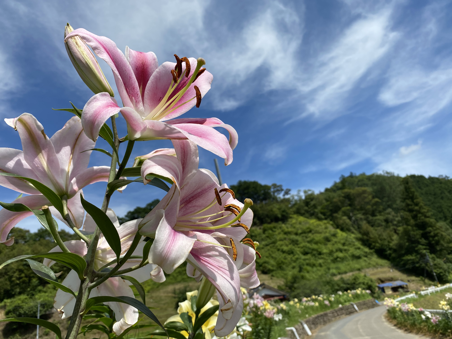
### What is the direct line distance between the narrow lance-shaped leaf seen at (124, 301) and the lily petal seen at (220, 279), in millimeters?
107 millimeters.

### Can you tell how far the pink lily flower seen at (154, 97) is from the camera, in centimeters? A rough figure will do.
36 centimeters.

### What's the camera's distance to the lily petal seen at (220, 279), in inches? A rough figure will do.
13 inches.

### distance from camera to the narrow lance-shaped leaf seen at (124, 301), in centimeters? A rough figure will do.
35 centimeters.

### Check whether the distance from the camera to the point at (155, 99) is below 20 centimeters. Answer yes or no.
No.

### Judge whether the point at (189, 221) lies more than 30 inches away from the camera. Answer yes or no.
No.

